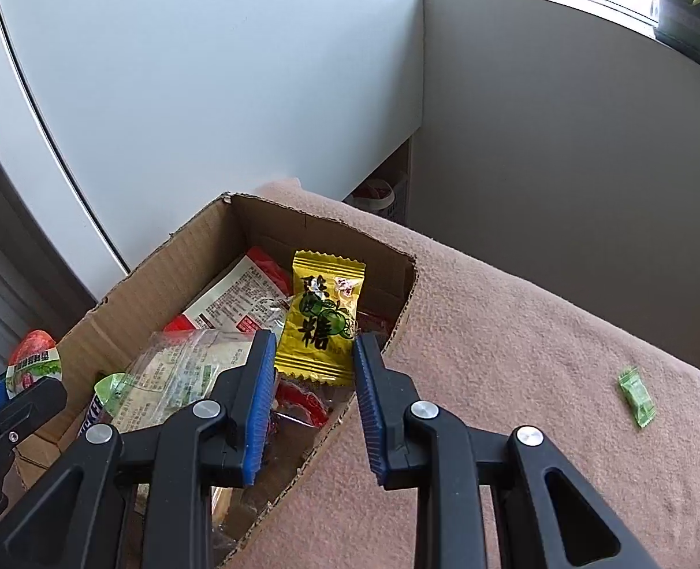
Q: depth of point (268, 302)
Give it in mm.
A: Approximately 245 millimetres.
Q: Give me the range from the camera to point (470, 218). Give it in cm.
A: Roughly 78.8 centimetres.
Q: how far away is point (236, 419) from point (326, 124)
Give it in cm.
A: 43.0 centimetres or so.
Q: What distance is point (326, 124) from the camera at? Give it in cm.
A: Its depth is about 43.2 centimetres.
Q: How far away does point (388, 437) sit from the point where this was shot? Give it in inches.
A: About 3.0 inches.
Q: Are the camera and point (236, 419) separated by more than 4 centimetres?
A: yes
